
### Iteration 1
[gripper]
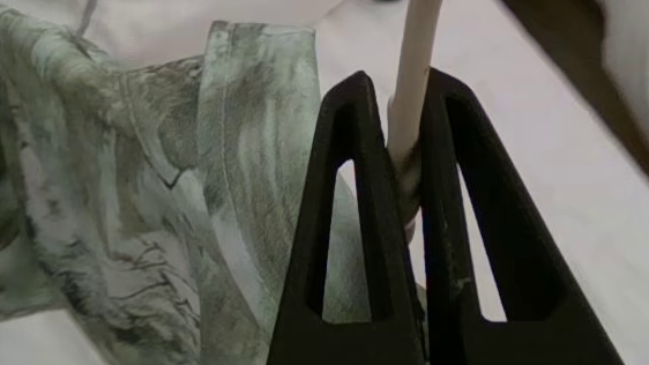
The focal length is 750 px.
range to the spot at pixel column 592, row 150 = 929 mm.
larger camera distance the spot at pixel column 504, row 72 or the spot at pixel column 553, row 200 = The spot at pixel column 504, row 72.

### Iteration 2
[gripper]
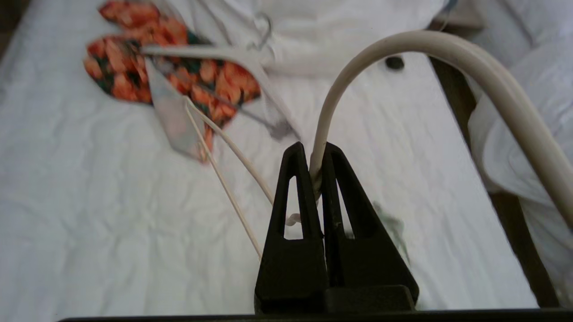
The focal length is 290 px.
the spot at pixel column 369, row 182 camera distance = 703 mm.
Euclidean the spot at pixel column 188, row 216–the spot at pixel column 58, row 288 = 231 mm.
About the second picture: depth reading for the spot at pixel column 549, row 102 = 991 mm.
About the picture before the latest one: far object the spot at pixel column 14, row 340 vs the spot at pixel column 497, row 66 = The spot at pixel column 497, row 66.
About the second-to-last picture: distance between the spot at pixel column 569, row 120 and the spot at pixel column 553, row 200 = 149 mm.
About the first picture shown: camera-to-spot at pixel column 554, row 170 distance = 898 mm.
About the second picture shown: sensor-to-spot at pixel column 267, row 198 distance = 637 mm.
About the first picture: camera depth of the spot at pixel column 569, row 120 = 964 mm.
